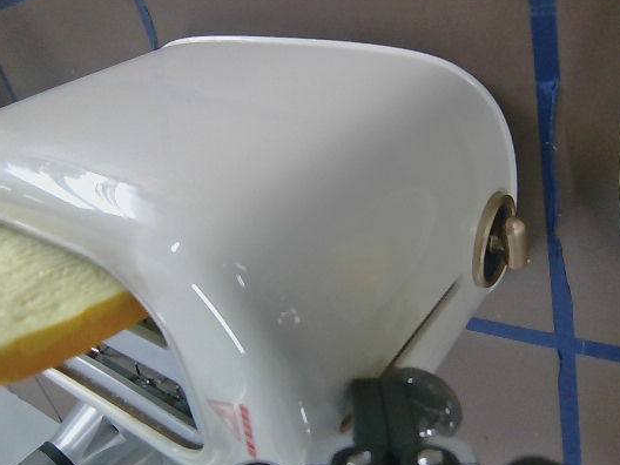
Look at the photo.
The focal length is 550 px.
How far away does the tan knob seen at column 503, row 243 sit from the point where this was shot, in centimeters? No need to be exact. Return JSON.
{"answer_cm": 22}
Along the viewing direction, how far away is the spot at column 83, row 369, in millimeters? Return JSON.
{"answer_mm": 241}
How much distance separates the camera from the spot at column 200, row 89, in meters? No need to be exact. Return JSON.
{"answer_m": 0.22}
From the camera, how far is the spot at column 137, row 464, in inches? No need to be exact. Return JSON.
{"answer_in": 30}
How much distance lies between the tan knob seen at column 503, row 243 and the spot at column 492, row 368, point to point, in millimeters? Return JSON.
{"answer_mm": 123}
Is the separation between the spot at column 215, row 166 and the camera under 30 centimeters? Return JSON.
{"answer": true}
